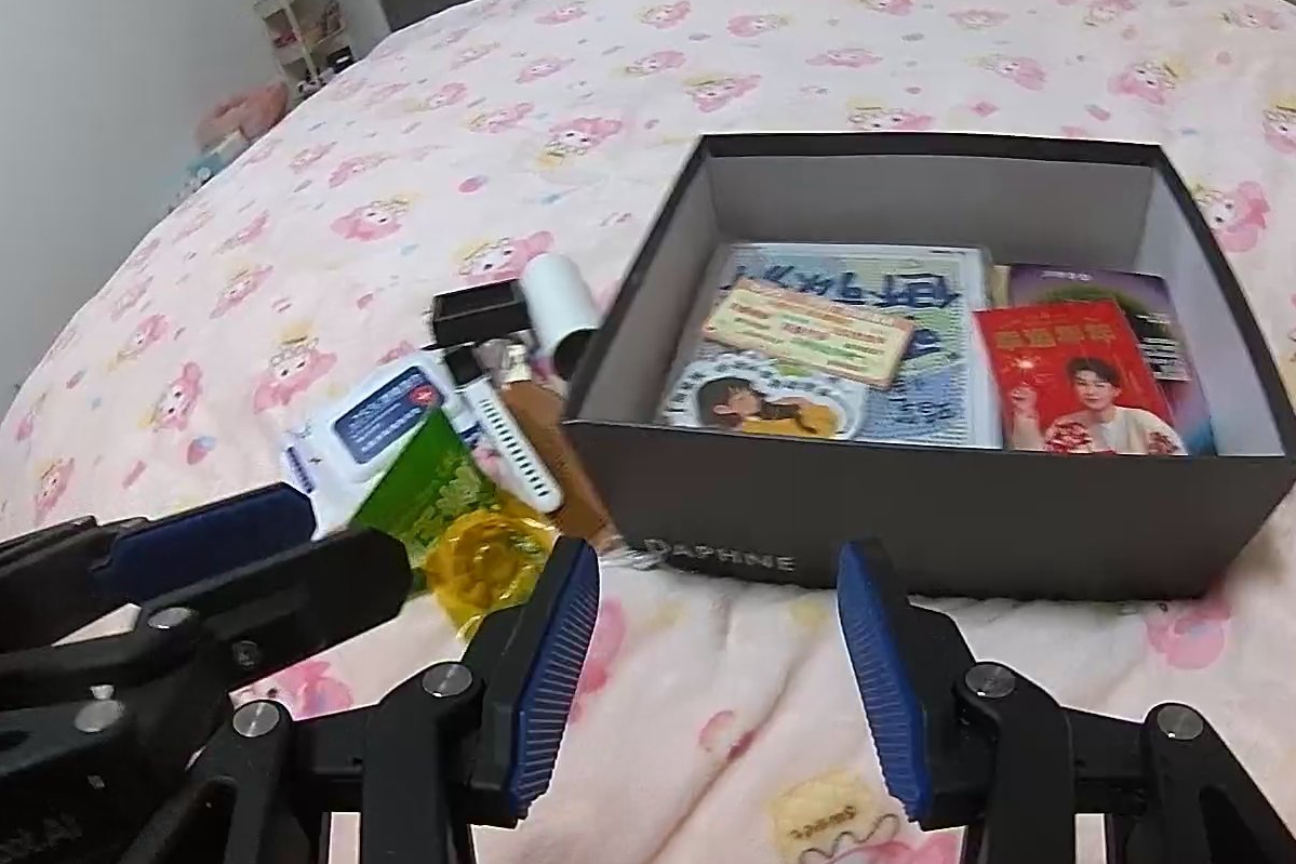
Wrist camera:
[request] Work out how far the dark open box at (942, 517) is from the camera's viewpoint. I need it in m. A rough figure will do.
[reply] It's about 0.23 m away.
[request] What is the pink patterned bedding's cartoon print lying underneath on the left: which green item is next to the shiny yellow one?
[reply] A green packet
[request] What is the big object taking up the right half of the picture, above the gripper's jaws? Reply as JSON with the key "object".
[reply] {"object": "open box"}
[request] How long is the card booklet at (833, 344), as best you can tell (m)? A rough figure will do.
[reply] It comes to about 0.11 m.
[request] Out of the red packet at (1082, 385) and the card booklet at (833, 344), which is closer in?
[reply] the red packet
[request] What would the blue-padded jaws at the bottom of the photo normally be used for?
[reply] They are used for gripping and picking up objects.
